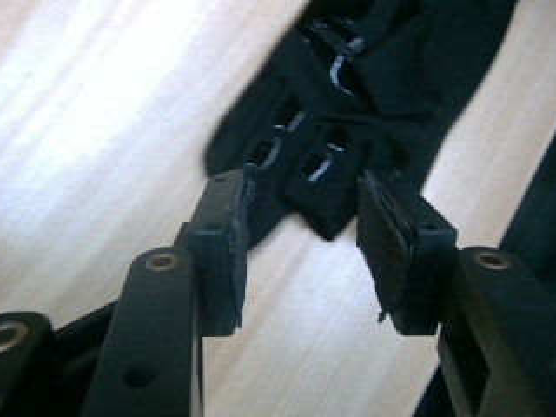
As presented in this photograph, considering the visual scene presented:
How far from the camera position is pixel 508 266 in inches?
2.81

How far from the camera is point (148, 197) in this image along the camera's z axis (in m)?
0.167

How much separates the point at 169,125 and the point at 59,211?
60mm

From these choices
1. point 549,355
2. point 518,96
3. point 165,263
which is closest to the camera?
point 549,355

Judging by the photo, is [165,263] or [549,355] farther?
[165,263]

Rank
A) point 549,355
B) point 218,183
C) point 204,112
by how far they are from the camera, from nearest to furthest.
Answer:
point 549,355 → point 218,183 → point 204,112

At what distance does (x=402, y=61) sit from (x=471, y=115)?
54 millimetres

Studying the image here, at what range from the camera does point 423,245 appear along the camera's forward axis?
0.078 metres

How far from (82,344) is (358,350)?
133 mm

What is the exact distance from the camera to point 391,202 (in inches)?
3.63

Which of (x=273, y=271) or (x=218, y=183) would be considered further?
(x=273, y=271)

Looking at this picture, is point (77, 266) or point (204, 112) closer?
point (77, 266)

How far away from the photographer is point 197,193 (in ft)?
0.562

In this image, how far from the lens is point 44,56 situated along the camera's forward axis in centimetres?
16.9

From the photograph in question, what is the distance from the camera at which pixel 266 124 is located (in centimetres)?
17.0

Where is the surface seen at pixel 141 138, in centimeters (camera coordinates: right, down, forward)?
(-6.2, -3.2, 17.1)

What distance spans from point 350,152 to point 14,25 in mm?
162

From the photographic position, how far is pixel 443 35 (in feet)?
0.660

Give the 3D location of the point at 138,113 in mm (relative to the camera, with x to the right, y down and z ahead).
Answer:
(-64, -43, 173)

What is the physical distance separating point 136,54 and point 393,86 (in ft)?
0.410

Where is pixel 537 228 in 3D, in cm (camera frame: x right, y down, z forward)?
(15.6, 1.2, 22.5)

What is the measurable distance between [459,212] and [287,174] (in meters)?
0.097

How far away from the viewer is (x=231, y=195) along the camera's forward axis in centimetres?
9.7
